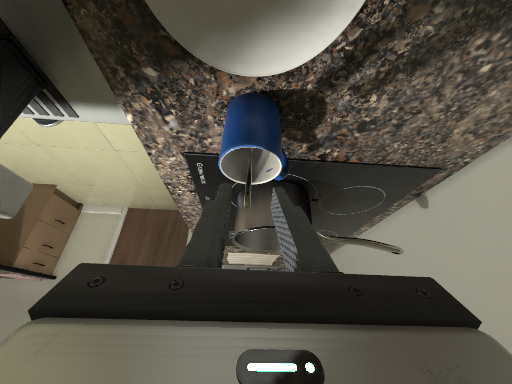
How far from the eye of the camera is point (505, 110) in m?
0.30

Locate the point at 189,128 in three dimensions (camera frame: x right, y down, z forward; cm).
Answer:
(-10.5, -10.0, 33.9)

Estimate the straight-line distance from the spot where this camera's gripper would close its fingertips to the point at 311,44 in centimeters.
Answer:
16.5

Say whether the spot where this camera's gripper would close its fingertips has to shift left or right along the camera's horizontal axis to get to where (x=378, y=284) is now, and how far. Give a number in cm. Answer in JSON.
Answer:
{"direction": "right", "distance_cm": 4.7}

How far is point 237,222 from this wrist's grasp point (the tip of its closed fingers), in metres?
0.25

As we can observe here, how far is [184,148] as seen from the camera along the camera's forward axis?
380mm

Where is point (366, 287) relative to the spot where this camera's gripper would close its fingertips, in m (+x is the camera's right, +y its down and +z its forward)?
(0.042, 0.028, -0.134)

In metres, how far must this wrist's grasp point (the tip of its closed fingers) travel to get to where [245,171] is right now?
0.10

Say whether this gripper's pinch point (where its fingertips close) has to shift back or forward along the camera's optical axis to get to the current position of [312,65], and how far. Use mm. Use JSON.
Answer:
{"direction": "forward", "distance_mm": 42}

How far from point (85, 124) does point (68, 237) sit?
1604mm

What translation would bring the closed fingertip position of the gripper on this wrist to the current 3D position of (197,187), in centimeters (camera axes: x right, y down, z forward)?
(-12.8, -1.5, 27.7)

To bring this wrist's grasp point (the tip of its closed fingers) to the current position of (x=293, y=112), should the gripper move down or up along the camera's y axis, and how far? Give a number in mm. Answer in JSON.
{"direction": "up", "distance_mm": 119}

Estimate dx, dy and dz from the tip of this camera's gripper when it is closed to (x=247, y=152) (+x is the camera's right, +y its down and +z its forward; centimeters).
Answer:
(-0.9, -6.4, 11.3)

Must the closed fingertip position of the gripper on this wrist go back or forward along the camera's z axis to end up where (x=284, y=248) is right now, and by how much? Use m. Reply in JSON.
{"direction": "back", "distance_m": 0.072}

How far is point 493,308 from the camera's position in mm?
353

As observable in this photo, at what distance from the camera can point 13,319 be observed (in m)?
2.03

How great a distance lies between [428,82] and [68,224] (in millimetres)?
3168

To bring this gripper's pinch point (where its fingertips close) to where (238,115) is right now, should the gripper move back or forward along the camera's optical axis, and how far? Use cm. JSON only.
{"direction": "forward", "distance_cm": 5.2}

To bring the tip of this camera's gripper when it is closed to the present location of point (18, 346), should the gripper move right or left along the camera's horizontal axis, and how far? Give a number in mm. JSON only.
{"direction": "left", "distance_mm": 47}

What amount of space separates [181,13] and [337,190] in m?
0.41
